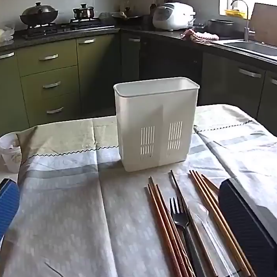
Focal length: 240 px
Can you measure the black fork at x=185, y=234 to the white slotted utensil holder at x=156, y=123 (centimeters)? approx. 18.7 centimeters
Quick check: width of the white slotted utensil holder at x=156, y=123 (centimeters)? approx. 14.0 centimeters
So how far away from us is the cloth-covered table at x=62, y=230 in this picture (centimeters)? approx. 32.4 centimeters
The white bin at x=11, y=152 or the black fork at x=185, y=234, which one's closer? the black fork
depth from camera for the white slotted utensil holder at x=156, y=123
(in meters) approx. 0.404 meters
